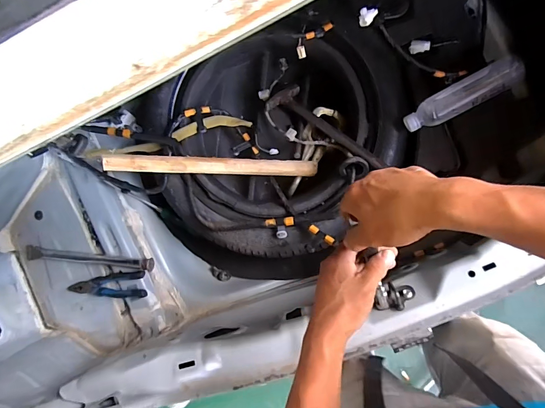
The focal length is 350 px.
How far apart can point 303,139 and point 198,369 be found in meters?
0.490

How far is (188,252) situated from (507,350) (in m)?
0.626

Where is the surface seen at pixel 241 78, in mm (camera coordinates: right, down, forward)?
(-75, -291, 809)

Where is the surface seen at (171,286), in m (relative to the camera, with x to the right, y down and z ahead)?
(-0.227, 0.185, 0.777)

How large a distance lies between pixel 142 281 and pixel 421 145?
64.7 cm

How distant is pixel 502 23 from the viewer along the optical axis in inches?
27.95

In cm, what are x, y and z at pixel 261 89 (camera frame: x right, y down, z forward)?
(-2.7, -26.0, 79.3)

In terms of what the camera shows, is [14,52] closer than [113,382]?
No

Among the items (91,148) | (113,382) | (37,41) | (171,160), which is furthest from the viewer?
(37,41)

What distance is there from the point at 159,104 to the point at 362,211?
0.560 m

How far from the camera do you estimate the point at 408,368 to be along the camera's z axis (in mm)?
1216

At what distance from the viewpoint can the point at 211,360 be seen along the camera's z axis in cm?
54.8

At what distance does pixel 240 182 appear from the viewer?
80.3 cm

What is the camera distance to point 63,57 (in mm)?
892

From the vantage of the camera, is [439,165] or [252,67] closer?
[439,165]

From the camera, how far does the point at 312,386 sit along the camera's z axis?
349mm

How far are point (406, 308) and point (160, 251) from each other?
1.716 ft

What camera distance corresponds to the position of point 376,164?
2.226 feet

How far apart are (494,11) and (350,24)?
0.281 meters

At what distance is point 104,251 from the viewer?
2.538 feet

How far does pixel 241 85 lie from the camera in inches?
31.97

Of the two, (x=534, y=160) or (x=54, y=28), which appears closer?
(x=534, y=160)

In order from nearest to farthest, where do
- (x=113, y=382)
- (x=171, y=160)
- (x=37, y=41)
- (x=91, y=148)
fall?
(x=113, y=382) < (x=171, y=160) < (x=91, y=148) < (x=37, y=41)
